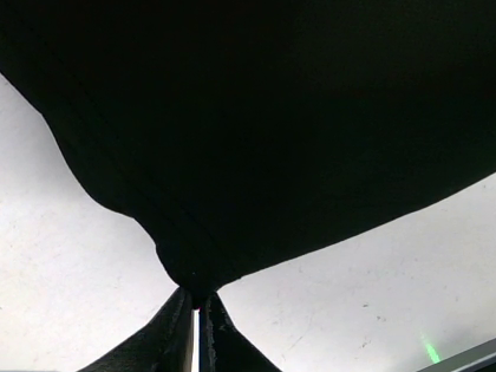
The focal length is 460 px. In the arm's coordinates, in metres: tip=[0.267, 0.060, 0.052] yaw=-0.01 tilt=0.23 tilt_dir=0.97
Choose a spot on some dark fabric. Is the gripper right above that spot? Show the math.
Dark fabric: at (266, 108)
Where the gripper would land: (187, 217)
Offset right in the image: about 0.029 m
Offset up in the image: about 0.044 m
Image right, in the arm's axes = (cos(yaw), sin(yaw)) = (cos(-0.01), sin(-0.01)) = (1.000, -0.010)
Image up, in the arm's axes = (-sin(yaw), cos(yaw)) = (0.010, 1.000)
Move = offset right * image right + offset up * image up = 0.029 * (1.000, -0.010) + 0.044 * (0.010, 1.000) = (0.029, 0.044) m
Target = tip + move = (0.267, 0.060) + (0.029, 0.044) = (0.296, 0.104) m
Length of the move = sqrt(0.029^2 + 0.044^2) = 0.053 m
Lined up (within 0.02 m)? 0.053 >= 0.02, so no
